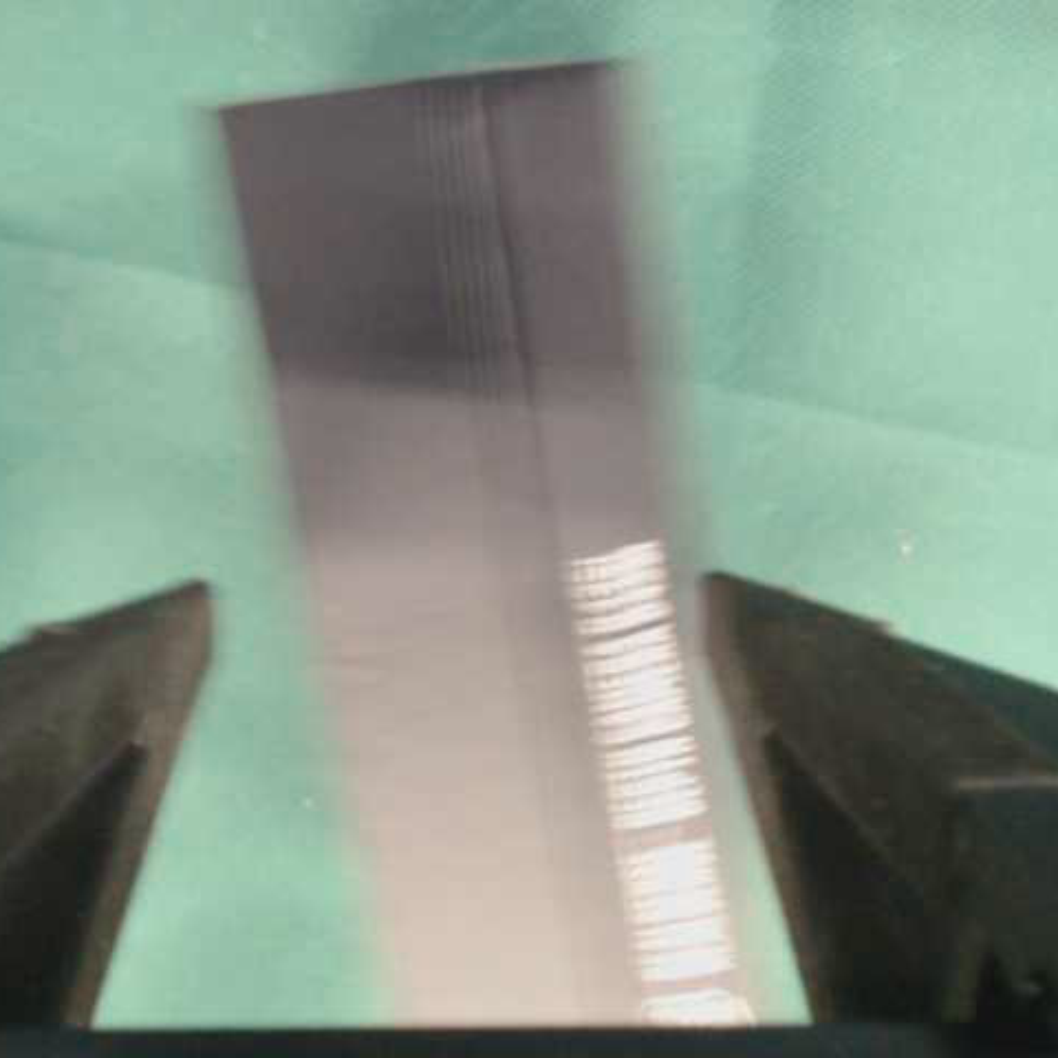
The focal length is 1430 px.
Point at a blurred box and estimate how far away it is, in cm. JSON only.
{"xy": [466, 620], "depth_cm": 18.2}
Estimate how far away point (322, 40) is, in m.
0.251
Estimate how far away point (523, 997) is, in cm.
19.5
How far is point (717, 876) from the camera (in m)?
0.189
